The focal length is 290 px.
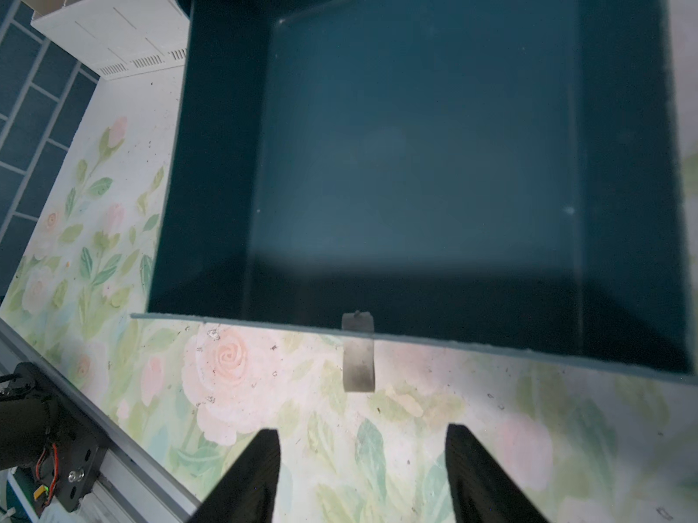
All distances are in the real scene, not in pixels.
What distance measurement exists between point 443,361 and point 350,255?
104mm

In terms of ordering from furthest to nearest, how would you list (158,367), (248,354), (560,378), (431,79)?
(158,367)
(248,354)
(560,378)
(431,79)

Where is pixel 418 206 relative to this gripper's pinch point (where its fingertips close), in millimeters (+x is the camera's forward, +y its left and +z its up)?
(51, -32, 78)

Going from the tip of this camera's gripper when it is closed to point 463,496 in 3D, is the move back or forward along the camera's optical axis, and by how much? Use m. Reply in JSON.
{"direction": "back", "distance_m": 0.017}

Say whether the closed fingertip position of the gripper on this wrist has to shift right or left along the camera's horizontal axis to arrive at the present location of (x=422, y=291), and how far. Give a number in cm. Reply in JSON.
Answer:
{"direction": "right", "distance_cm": 3.3}

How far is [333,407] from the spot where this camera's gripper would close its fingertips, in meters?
0.140

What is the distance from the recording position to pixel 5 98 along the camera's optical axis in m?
0.459

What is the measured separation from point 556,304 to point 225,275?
6.32 inches

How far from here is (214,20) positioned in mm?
159

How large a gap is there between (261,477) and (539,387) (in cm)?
17.4

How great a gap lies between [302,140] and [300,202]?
35mm

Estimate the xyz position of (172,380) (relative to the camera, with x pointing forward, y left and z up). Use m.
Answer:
(0.290, 0.174, -0.110)

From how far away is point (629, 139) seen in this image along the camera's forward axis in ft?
0.306

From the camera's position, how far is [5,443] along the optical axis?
0.285m

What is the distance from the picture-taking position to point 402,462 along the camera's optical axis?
0.197 meters

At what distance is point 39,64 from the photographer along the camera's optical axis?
48.2 centimetres

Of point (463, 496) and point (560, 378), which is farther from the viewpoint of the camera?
point (560, 378)

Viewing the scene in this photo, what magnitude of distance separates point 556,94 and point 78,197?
0.572 m

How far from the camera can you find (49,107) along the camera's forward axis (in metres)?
0.502

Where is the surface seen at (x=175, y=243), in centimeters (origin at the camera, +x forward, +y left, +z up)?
(14.2, 8.3, 0.8)

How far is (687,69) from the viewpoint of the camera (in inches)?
7.34

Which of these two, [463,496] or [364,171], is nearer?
[463,496]

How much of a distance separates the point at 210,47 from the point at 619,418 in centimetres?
29.2

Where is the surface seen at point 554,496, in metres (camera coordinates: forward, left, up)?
(0.163, -0.118, -0.126)

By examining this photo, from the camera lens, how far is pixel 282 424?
23.5 cm

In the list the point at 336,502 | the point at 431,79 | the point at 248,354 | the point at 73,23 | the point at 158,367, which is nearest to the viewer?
the point at 431,79

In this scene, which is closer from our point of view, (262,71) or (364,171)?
(364,171)
